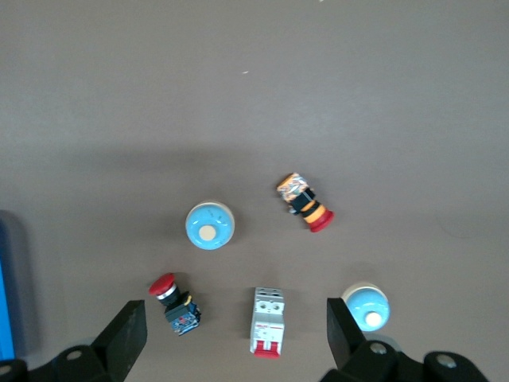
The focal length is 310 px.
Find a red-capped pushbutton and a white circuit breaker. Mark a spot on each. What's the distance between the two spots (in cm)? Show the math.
Red-capped pushbutton: at (163, 284), depth ≈ 40.5 cm
White circuit breaker: at (267, 325), depth ≈ 37.8 cm
Offset across the image ≈ 14.3 cm
Depth offset = 40.5 - 37.8 = 2.7 cm
Distance = √(offset across the image² + depth offset²) = √(14.3² + 2.7²) = 14.6 cm
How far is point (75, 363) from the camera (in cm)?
9.9
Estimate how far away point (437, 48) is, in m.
0.381
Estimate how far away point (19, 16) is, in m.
0.371
